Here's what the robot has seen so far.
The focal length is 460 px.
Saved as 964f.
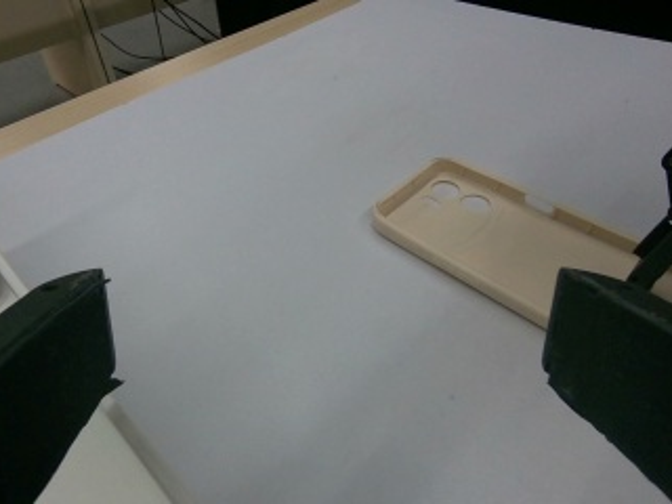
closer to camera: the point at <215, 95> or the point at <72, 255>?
the point at <72, 255>
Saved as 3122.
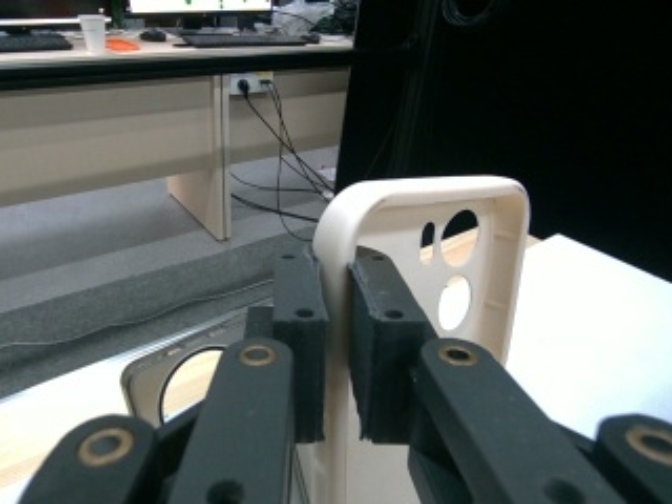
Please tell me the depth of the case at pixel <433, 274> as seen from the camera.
approx. 17 cm
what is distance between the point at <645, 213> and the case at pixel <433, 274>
approx. 115 cm
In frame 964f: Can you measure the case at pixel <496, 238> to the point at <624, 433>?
approx. 21 cm
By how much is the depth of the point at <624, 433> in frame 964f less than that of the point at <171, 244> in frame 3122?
173 cm
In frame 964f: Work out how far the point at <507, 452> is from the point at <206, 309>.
approx. 15 cm
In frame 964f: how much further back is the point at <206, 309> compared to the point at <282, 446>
approx. 5 cm
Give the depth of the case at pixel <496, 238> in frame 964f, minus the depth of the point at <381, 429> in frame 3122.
19 cm
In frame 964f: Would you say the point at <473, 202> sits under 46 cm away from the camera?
yes
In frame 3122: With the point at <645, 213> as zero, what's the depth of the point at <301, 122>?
approx. 69 cm
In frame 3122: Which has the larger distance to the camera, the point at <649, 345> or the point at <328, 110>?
the point at <328, 110>
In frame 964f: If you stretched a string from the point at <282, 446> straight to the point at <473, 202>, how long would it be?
approx. 19 cm
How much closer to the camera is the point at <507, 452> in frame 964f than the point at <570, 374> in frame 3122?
26 cm
